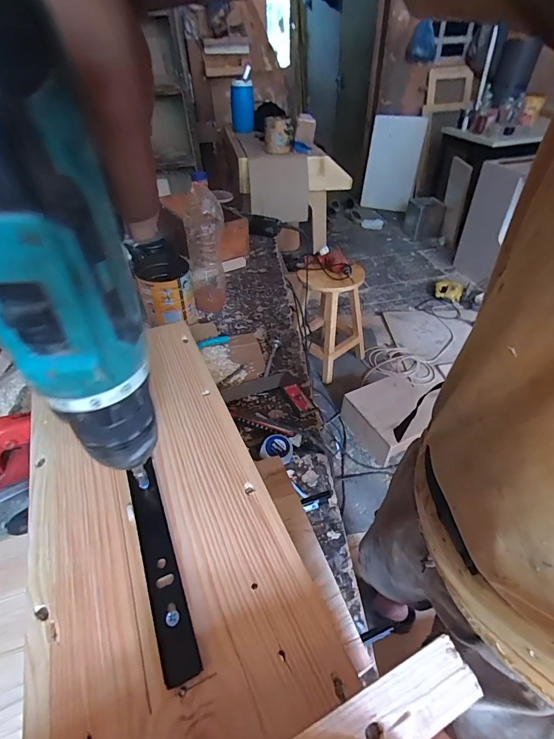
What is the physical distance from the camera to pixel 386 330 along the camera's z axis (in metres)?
2.155

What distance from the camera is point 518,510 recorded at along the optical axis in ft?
0.742

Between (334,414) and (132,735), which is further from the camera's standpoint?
(334,414)

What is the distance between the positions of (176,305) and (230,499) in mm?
699

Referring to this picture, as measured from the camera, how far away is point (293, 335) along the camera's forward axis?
0.903 meters

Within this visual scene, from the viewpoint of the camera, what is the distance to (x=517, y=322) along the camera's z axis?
20.6 centimetres

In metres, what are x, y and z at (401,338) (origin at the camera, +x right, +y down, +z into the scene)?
(0.728, -0.179, 2.094)

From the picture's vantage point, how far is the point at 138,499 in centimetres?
22.3

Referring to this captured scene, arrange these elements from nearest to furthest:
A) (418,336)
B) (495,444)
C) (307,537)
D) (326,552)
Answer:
(495,444)
(307,537)
(326,552)
(418,336)

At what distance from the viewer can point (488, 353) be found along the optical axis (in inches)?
9.38

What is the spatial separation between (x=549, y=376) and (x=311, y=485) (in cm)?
46.4

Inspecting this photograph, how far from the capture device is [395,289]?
8.363ft

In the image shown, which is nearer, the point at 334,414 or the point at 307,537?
the point at 307,537

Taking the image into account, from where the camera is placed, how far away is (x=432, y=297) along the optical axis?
2.431m

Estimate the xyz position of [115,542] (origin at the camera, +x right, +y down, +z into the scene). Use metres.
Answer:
(-0.093, 0.099, 0.205)

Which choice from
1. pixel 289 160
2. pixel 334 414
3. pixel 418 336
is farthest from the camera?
pixel 418 336

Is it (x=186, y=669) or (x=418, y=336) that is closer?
(x=186, y=669)

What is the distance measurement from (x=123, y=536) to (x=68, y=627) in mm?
46

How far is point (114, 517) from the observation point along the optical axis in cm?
21.5

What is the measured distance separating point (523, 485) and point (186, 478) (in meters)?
0.211

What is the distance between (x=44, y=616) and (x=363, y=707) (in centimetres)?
15.6

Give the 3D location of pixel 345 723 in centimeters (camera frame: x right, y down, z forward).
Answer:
(2.5, 12.8, 12.9)

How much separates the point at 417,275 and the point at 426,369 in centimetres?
112.2
